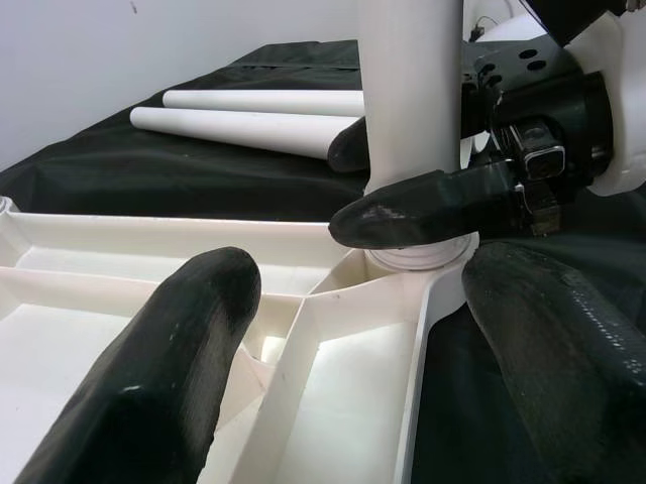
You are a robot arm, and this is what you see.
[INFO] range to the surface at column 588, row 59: 138 mm
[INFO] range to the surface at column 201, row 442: 66 mm
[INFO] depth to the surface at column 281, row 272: 249 mm
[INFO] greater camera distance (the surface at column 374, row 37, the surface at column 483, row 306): The surface at column 374, row 37
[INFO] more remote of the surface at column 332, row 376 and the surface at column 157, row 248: The surface at column 157, row 248
